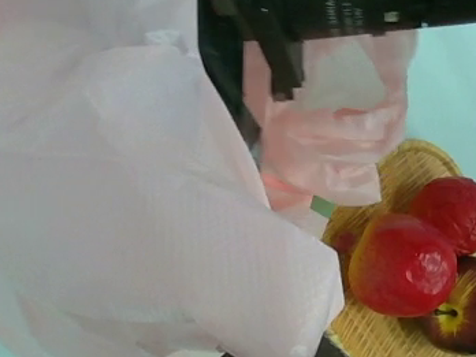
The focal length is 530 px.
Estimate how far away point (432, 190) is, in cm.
40.5
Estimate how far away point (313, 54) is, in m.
0.250
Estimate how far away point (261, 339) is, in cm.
9.2
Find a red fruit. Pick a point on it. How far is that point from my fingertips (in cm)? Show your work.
Where the fingertips would meet: pixel (279, 298), depth ≈ 14.9 cm
Red fruit: pixel (404, 263), depth ≈ 35.0 cm
Forward = object depth - fingertip depth = 35.0 - 14.9 = 20.1 cm
Right of the fingertips ≈ 8.0 cm
Down from the fingertips ≈ 0.1 cm
Straight-line distance = √(forward² + right² + down²) = √(20.1² + 8.0² + 0.1²) = 21.6 cm
